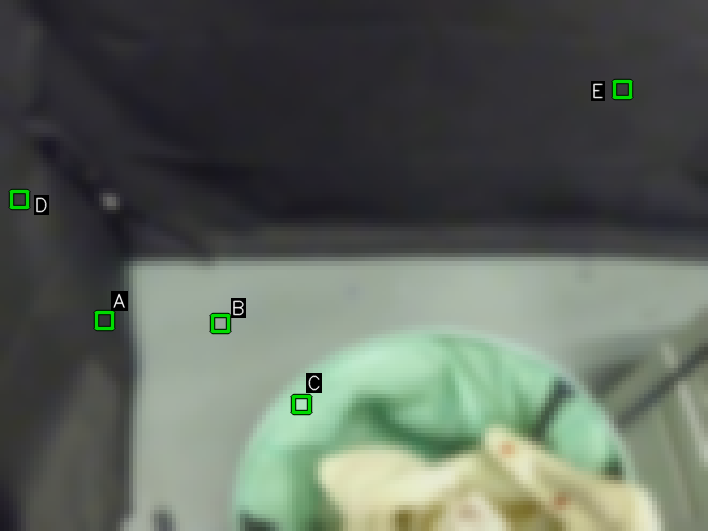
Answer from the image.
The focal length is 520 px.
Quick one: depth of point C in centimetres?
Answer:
50.9 centimetres.
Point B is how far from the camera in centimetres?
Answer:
105.8 centimetres.
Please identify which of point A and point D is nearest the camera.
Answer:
Point D.
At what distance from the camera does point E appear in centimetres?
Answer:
77.5 centimetres.
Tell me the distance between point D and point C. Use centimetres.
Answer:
68.6 centimetres.
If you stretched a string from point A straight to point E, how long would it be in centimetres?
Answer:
112.9 centimetres.
